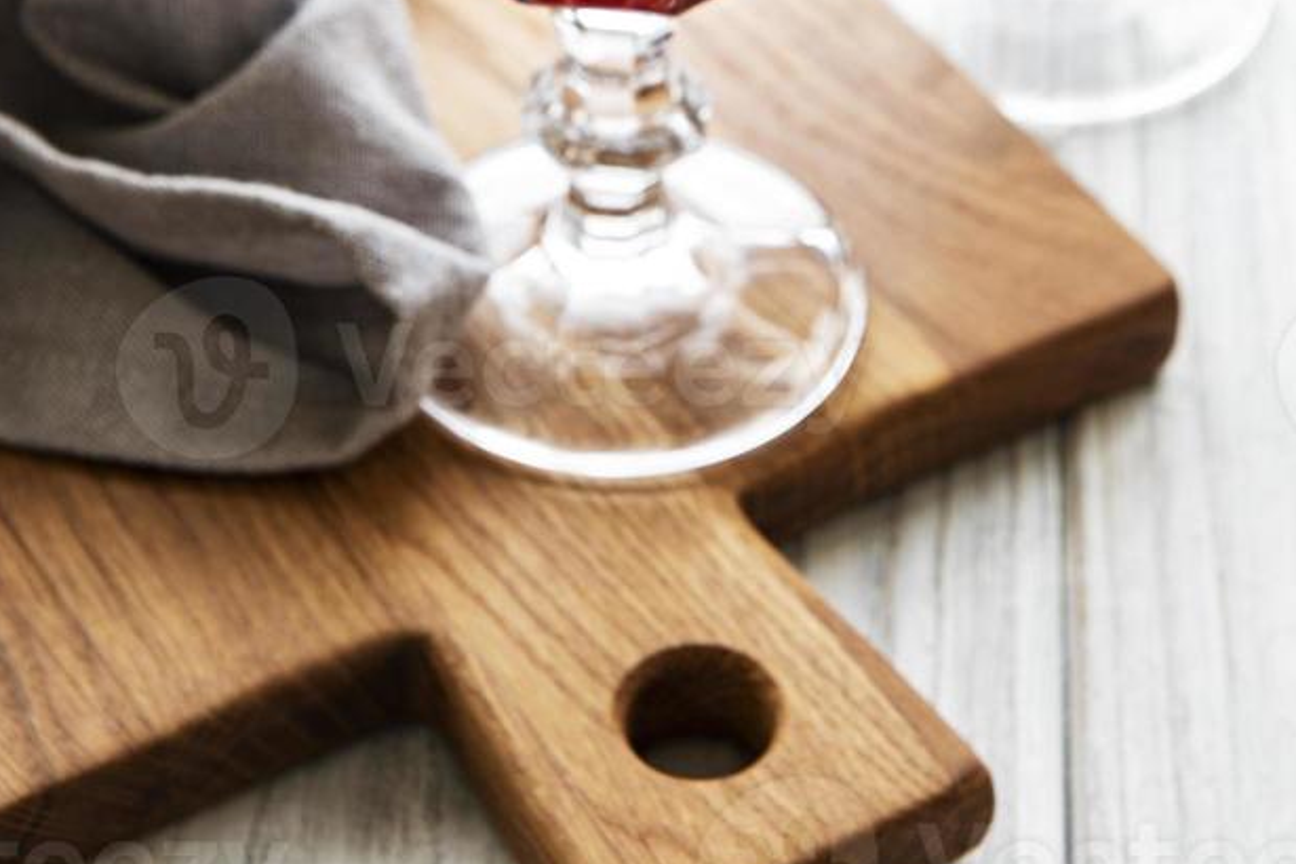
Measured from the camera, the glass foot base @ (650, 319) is 591 millimetres away.
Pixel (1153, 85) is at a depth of 644 millimetres.
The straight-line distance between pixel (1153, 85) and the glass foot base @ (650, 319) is 92 millimetres.
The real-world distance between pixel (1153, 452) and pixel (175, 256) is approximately 127 millimetres.
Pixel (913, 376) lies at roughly 575 millimetres from the camera.
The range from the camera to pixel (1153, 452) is 582 millimetres.
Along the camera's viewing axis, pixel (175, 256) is 566 millimetres out.
